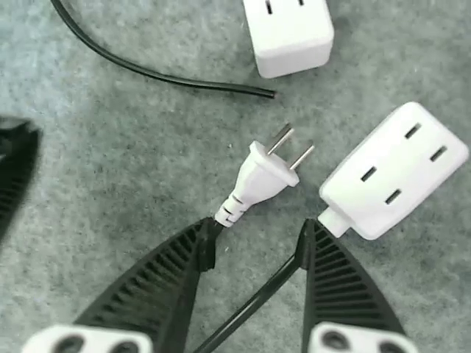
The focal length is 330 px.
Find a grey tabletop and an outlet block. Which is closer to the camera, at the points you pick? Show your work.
Grey tabletop: pixel (110, 140), depth: about 18.7 cm
Outlet block: pixel (393, 173), depth: about 13.3 cm
Depths: 13.3 < 18.7
Closer: outlet block
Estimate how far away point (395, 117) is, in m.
0.134
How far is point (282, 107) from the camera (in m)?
0.171
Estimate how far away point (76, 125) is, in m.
0.192
